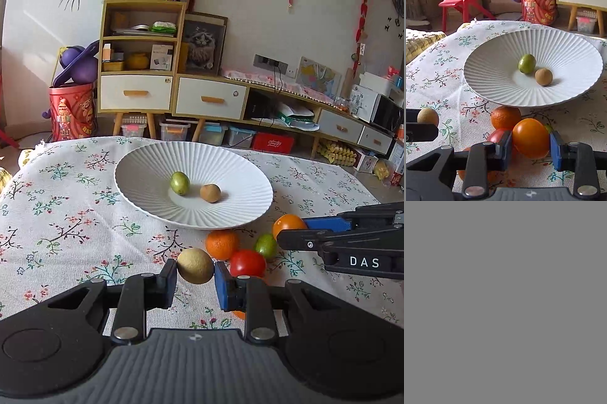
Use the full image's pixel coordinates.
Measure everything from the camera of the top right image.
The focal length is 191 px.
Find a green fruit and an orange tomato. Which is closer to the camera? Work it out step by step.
Green fruit: pixel (526, 63), depth ≈ 29.9 cm
Orange tomato: pixel (531, 137), depth ≈ 13.7 cm
Comparison: 13.7 < 29.9
Closer to the camera: orange tomato
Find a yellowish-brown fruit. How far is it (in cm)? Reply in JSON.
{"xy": [428, 117], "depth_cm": 16.5}
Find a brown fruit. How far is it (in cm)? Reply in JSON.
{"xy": [544, 77], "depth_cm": 27.3}
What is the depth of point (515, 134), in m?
0.14
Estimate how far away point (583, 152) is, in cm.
8.4
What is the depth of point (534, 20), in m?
1.26
